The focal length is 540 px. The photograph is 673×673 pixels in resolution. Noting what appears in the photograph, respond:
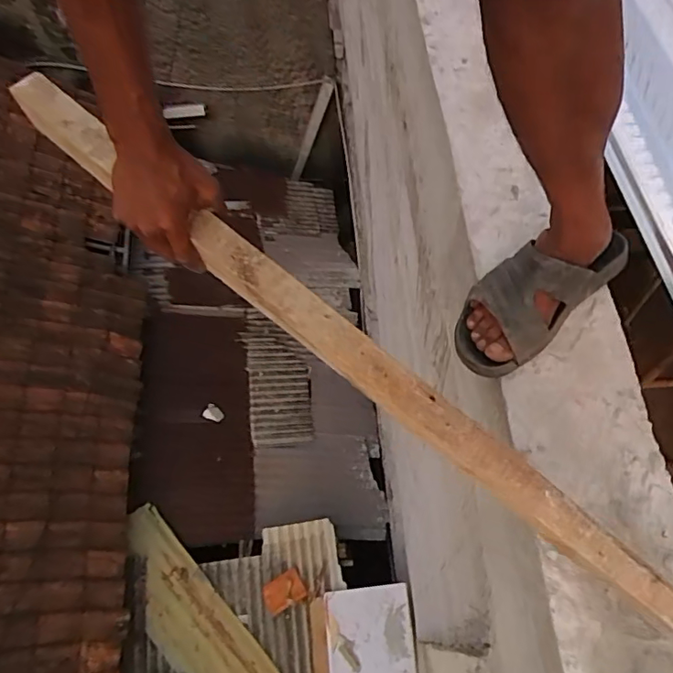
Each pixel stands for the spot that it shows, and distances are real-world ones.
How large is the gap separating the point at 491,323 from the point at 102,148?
18.08 inches

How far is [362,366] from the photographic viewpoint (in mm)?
518

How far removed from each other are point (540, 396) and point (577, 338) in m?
0.093

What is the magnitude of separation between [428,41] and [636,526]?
846 millimetres

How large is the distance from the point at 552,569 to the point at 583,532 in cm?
8.9

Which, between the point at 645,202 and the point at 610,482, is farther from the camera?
the point at 645,202

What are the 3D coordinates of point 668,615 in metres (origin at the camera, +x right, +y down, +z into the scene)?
(0.286, 0.239, 0.422)

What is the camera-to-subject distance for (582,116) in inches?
17.24

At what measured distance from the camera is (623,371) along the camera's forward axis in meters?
0.616

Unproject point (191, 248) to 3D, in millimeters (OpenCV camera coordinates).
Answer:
(-140, -85, 566)

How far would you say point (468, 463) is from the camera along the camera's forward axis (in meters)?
0.475

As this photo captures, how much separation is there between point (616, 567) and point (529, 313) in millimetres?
284

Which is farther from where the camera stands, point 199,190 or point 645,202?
point 645,202

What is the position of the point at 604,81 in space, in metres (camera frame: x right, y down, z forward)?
(0.212, -0.198, 0.422)

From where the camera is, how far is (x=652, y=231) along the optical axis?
65.8cm

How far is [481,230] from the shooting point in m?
0.743

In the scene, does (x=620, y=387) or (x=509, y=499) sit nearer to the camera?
(x=509, y=499)

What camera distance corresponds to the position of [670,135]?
0.756 m

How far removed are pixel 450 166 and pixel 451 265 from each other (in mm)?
150

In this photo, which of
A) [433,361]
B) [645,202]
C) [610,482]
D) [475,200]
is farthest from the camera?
[433,361]

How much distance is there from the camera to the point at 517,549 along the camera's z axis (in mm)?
595

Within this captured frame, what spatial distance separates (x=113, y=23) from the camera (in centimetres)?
46.7

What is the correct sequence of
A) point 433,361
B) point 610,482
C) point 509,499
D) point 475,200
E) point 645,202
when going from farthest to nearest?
point 433,361 → point 475,200 → point 645,202 → point 610,482 → point 509,499
